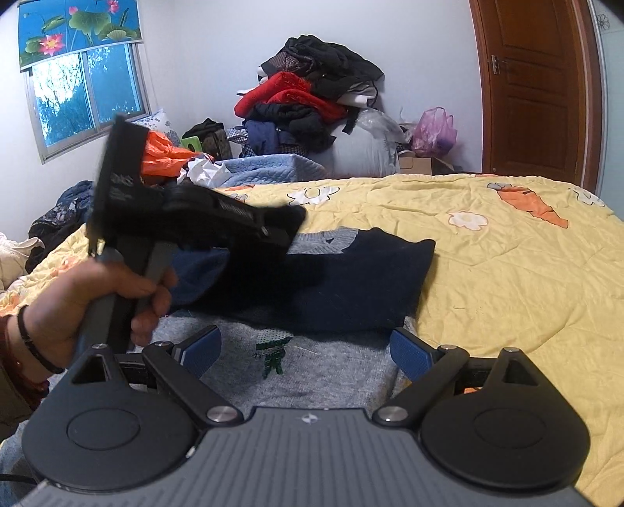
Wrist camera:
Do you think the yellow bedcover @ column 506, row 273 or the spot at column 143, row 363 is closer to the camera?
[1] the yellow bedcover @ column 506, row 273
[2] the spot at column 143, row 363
[2]

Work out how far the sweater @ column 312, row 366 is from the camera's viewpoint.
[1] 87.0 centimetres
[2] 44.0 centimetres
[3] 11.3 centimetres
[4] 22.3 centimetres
[4]

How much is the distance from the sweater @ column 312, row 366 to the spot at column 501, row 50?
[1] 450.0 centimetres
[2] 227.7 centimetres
[2]

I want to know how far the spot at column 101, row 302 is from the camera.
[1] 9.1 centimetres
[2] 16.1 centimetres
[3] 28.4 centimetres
[2]

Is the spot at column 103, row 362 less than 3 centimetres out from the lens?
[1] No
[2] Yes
[1]

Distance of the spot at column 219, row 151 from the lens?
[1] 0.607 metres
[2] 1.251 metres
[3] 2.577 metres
[3]

